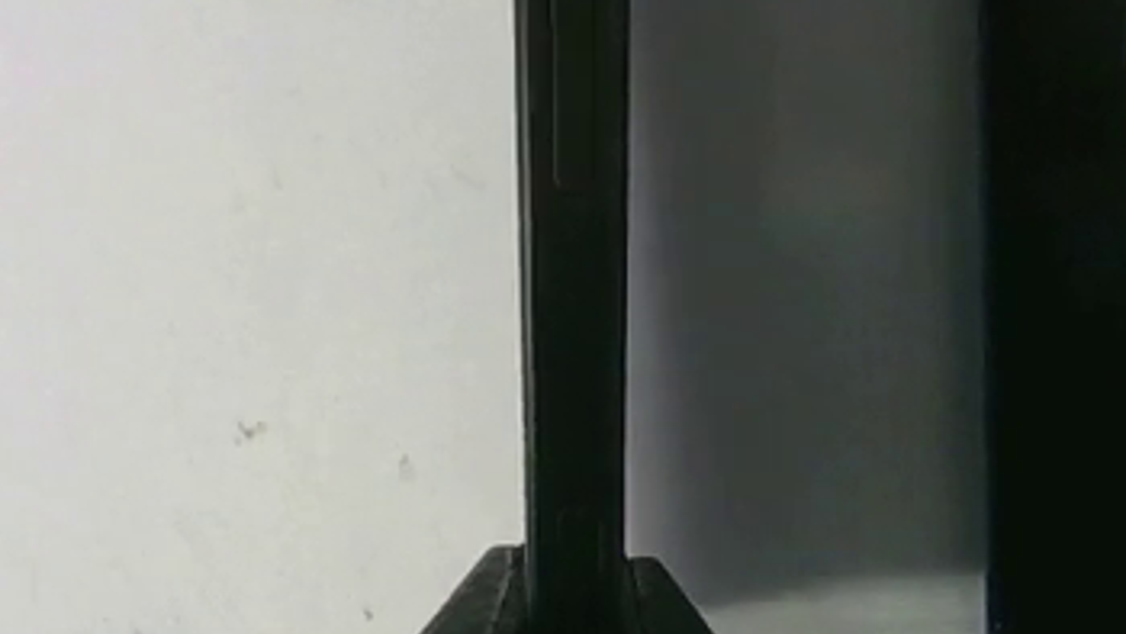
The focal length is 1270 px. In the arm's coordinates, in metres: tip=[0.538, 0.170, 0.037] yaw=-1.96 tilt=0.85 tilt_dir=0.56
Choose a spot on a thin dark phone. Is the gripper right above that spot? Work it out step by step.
Thin dark phone: at (580, 133)
Spot straight below the gripper: (709, 502)
Offset right in the image ≈ 0.022 m (measured parallel to the ground, though from here the point appears left of the landing spot)
Offset up in the image ≈ 0.058 m
Image right, in the arm's axes = (cos(yaw), sin(yaw)) = (cos(-1.96), sin(-1.96)) = (-0.379, -0.925)
Image up, in the arm's axes = (-sin(yaw), cos(yaw)) = (0.925, -0.379)
Move = offset right · image right + offset up · image up = 0.022 · (-0.379, -0.925) + 0.058 · (0.925, -0.379) = (0.045, -0.042) m
Target = tip + move = (0.538, 0.170) + (0.045, -0.042) = (0.583, 0.128) m
Length of the move = √(0.045² + (-0.042)²) = 0.062 m
Lined up (within 0.02 m)? 0.062 ≥ 0.02, so no
